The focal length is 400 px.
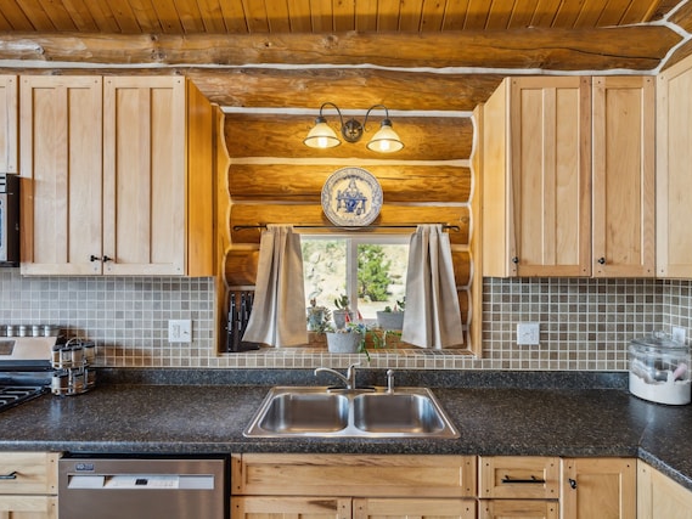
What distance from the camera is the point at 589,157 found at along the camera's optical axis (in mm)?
1692

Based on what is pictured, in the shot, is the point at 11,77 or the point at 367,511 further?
the point at 11,77

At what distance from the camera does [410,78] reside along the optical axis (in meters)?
2.07

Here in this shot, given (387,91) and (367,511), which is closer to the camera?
(367,511)

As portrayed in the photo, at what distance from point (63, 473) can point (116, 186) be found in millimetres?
1115

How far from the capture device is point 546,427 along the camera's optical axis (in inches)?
60.2

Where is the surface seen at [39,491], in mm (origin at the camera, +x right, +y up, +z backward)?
(-1086, -823, -1410)

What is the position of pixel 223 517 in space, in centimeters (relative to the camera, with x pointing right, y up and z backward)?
(-43, -90, -138)

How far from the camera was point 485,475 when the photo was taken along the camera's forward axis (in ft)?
4.59

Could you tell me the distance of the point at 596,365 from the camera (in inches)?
79.2

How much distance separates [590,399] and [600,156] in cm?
110

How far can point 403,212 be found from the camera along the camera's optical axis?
6.98ft

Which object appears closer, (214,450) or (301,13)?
(214,450)

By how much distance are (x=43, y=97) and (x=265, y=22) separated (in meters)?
1.07

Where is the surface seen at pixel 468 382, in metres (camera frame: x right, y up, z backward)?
(0.62, -0.62, -2.01)

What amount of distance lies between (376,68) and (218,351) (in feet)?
5.54

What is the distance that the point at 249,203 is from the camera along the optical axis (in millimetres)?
2144

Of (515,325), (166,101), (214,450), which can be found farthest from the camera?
(515,325)

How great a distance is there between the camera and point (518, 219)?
5.56ft

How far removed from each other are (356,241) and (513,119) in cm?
98

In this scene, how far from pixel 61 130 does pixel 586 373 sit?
2.71m

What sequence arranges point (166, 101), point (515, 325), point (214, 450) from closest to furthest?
point (214, 450)
point (166, 101)
point (515, 325)

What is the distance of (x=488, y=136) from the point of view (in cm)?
195
